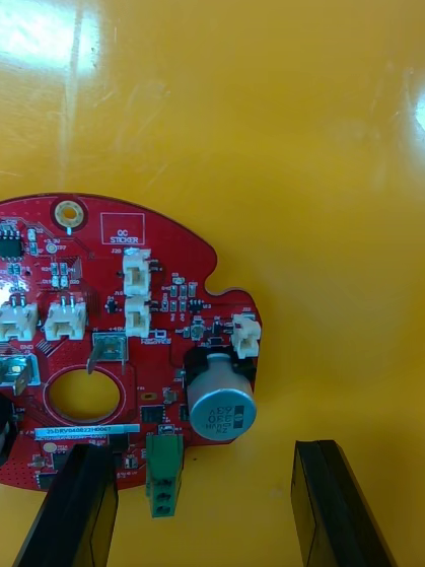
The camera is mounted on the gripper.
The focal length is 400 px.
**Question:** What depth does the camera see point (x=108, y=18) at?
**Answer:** Approx. 0.088m

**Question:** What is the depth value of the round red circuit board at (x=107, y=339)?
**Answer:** Approx. 0.100m

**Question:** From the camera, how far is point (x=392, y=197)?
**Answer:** Approx. 0.110m

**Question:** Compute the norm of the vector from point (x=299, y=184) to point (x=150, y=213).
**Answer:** Approx. 0.042m

